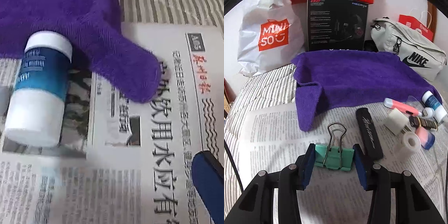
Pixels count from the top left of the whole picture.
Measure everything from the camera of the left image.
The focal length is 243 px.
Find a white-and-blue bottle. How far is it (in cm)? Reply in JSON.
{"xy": [40, 89], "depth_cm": 14.7}
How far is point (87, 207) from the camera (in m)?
0.135
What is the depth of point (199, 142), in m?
0.153
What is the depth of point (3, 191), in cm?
14.2
